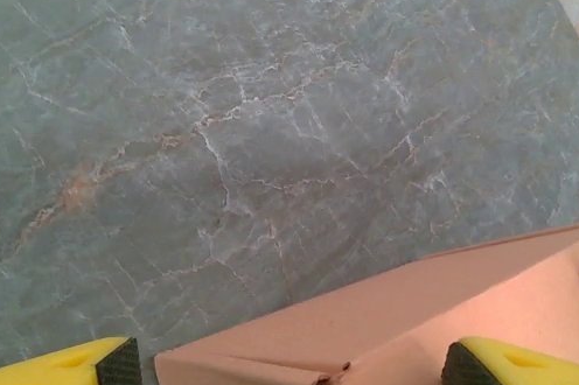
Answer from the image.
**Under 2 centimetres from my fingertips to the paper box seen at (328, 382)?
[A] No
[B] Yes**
B

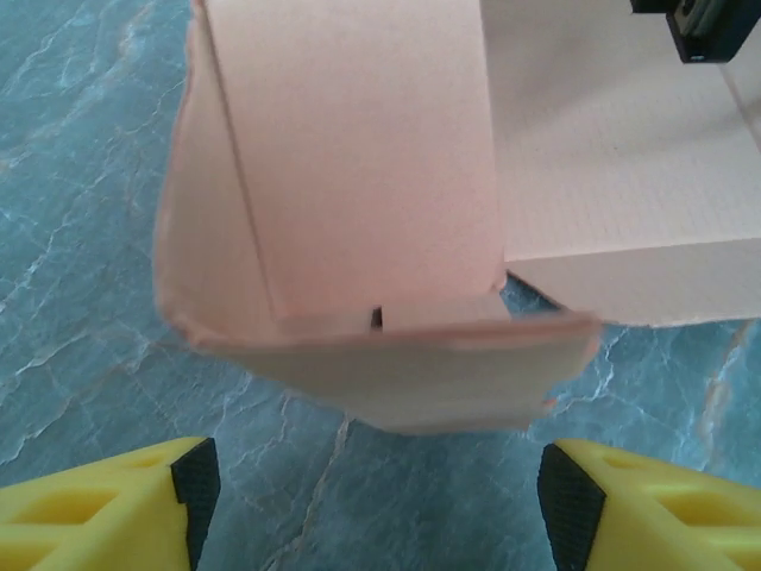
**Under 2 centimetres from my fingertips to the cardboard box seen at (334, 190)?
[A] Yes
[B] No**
B

